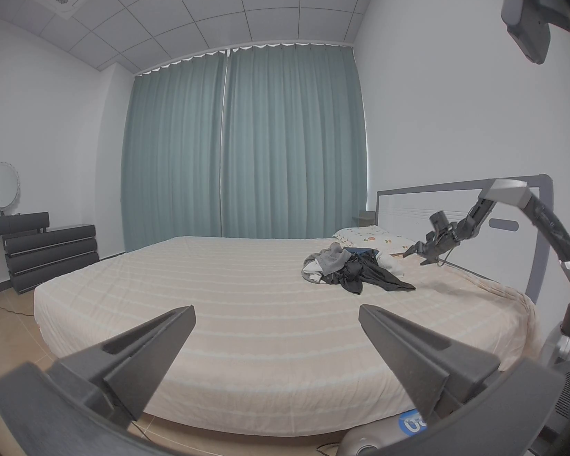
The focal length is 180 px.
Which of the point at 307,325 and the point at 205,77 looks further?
the point at 205,77

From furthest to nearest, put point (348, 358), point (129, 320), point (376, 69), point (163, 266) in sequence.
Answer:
point (376, 69)
point (163, 266)
point (129, 320)
point (348, 358)

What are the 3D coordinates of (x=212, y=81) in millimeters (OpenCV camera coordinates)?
(-921, -1898, 1786)

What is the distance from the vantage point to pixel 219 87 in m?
1.80

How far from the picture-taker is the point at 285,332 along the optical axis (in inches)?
17.19

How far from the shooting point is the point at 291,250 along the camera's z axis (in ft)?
4.26

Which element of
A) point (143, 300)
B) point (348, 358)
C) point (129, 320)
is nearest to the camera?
point (348, 358)

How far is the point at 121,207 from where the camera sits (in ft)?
6.62

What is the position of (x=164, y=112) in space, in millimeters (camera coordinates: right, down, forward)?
(-1632, -1570, 1846)

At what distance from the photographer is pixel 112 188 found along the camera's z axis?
1.83m

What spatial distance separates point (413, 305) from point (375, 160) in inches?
64.00

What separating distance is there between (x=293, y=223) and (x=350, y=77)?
6.579 feet

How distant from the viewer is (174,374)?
279mm

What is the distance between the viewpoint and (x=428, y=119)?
85.4cm

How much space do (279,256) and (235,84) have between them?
215.4 cm

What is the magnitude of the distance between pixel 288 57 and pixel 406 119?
1743 millimetres

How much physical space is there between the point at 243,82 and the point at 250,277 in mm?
2294

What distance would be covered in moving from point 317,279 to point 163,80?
3.19 meters

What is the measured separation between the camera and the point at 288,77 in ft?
5.84

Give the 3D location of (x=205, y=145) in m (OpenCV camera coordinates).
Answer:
(-0.955, -0.991, 1.918)

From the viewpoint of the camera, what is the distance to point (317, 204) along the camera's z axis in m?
2.00

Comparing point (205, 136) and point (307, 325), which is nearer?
point (307, 325)

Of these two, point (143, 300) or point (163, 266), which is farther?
point (163, 266)
